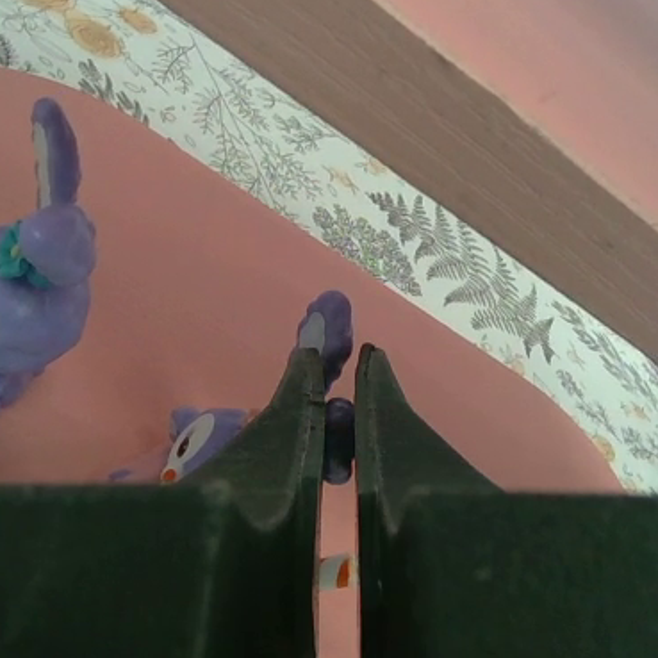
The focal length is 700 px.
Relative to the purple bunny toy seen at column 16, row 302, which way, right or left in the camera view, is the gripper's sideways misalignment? right
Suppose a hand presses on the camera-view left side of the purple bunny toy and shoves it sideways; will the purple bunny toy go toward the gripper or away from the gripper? toward the gripper
